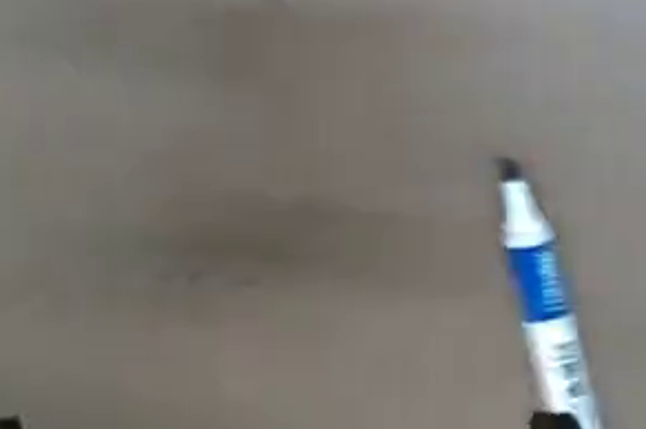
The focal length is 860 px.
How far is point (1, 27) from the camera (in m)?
0.327
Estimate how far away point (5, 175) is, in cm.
33.5
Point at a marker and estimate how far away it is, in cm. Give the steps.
Location: (543, 286)
Opposite edges: (523, 318), (574, 306)
Size in pixels = √((574 − 523)² + (318 − 306)²) = 52 px
Physical size ≈ 2.0 cm
Distance = focal length × physical size / size in pixels = 860 × 2.0 / 52 = 33.1 cm
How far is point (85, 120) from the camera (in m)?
0.327
